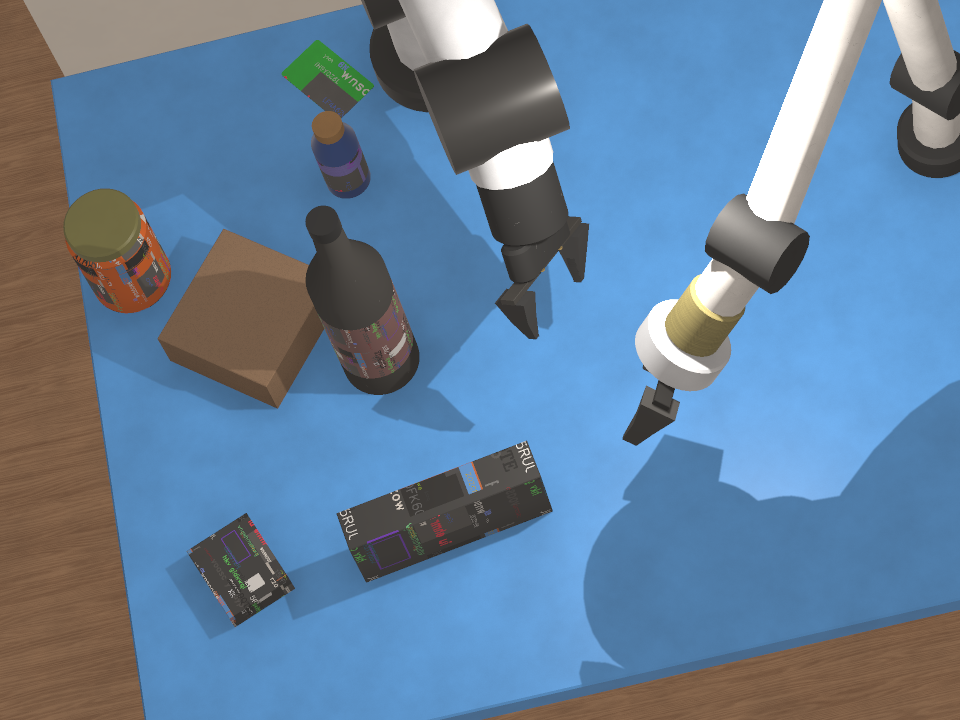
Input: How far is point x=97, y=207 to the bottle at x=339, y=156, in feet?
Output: About 0.8 ft
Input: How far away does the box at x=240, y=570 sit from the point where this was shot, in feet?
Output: About 9.5 ft
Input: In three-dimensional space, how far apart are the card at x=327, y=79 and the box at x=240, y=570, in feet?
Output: About 1.8 ft
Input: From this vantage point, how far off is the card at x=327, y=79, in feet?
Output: About 10.3 ft
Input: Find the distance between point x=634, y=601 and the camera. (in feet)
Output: About 9.3 ft
